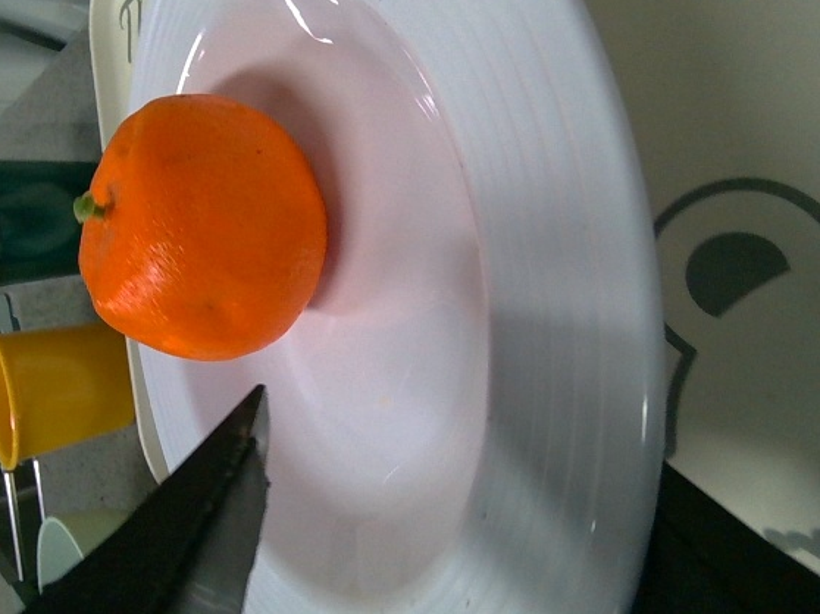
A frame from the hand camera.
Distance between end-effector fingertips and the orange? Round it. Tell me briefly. Around 7 cm to the orange.
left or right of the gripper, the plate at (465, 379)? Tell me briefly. Right for the plate at (465, 379).
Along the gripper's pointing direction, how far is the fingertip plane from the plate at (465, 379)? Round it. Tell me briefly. Around 3 cm forward.
